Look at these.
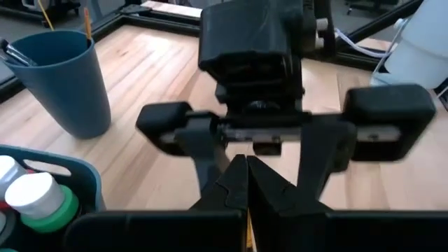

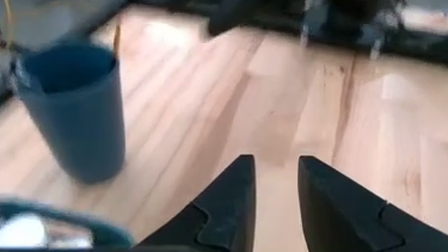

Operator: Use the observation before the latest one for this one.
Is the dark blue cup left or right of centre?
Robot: Left
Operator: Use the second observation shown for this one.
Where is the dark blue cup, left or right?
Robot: Left
